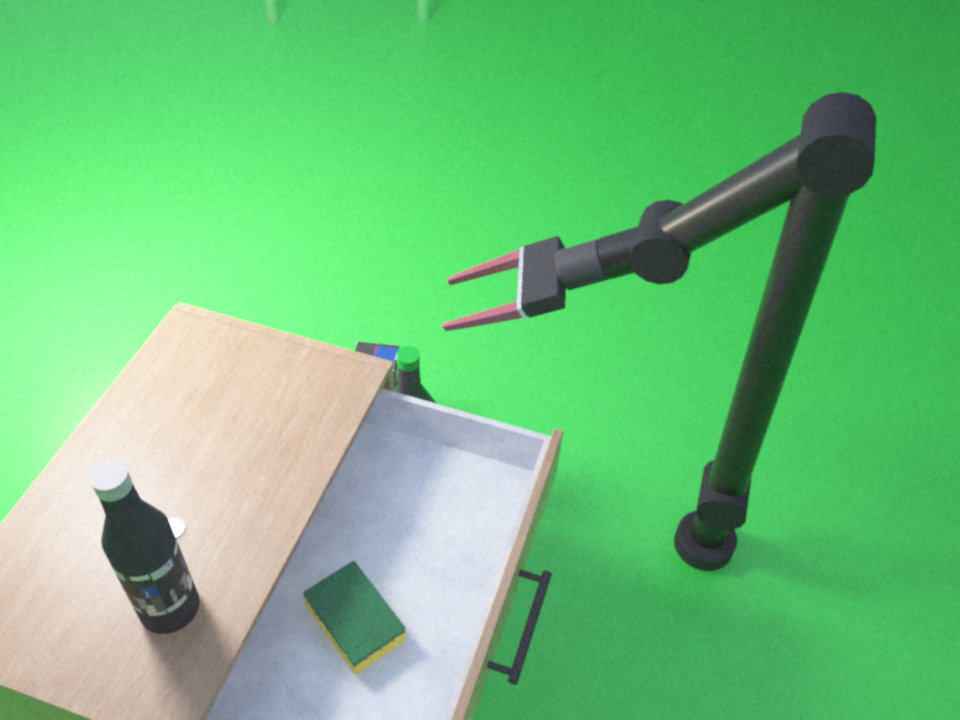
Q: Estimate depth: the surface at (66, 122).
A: 2.02 metres.
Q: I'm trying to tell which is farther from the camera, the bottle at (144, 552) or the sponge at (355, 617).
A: The sponge.
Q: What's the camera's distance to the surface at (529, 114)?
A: 2.10 metres.
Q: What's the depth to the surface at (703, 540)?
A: 1.32 metres.
